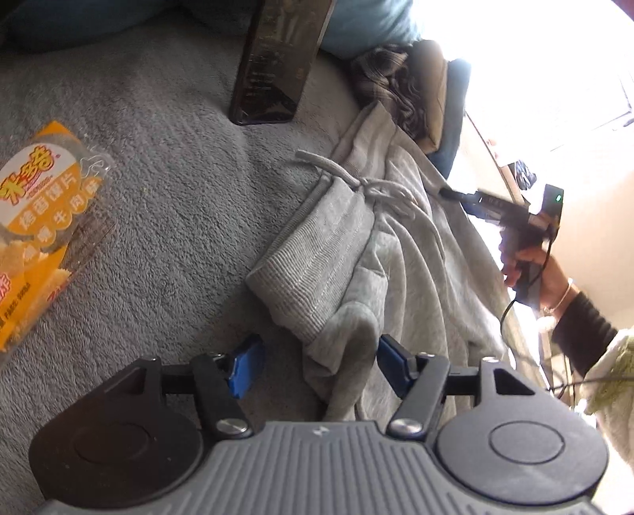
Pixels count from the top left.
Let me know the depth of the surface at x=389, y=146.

356 mm from the camera.

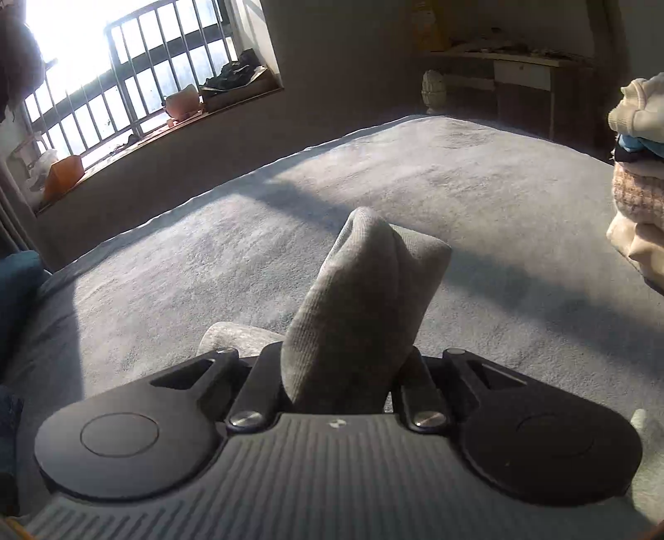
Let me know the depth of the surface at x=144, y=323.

366 mm from the camera.

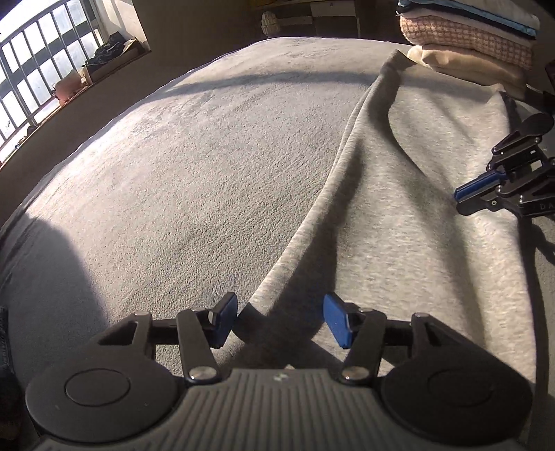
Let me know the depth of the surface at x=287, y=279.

159 mm from the camera.

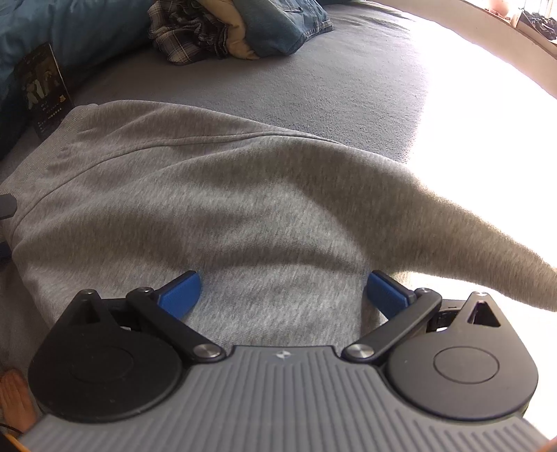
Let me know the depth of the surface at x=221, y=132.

194 mm from the camera.

